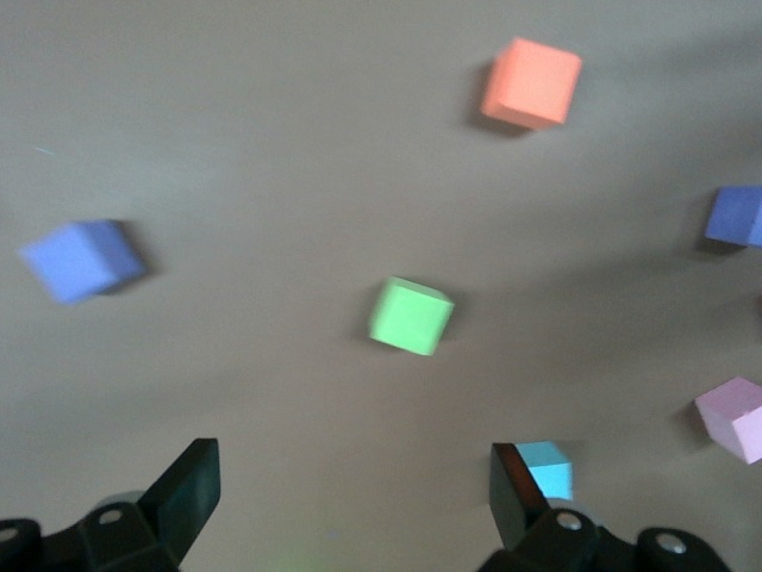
- Measured only along the gripper's pointing direction, how far away from the fingertips is the light blue block at 86,259? Answer in a sentence.
- It's 11.1 inches.
- Project the fingertip-to-bright green block at 411,315 vector onto the approach axis: how long is it? Tell me briefly.
- Still 11.9 inches.
- you're the gripper. is the orange block at 532,80 less than 7.1 inches from your fingertips? (yes/no)
- no
- What left/right and up/down correction puts the bright green block at 411,315 dead ahead of the jaws? Answer in a sentence.
- Shift it 1.4 inches right and 0.5 inches up.
- What is the up/down distance the TCP must travel in the tool frame to align with the light blue block at 86,259? Tell me briefly.
- About 2.7 inches up.
